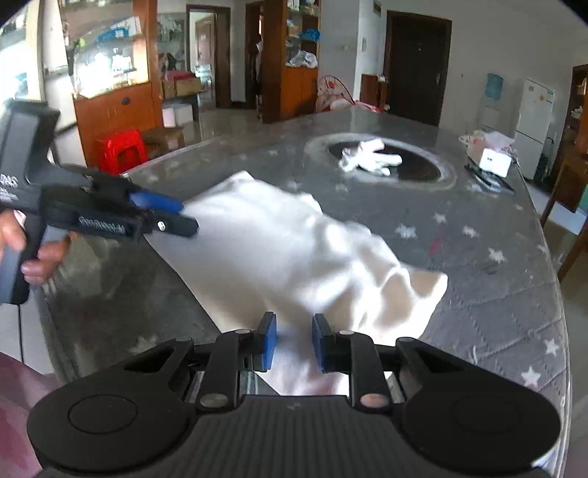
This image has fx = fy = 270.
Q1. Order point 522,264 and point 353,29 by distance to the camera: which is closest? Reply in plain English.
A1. Looking at point 522,264 and point 353,29, what sits nearer the lens is point 522,264.

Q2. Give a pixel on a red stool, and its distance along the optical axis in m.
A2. 123,149, 1.5 meters

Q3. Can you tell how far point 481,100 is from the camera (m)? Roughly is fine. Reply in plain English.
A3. From the viewpoint of this photo, point 481,100 is 2.7 meters away.

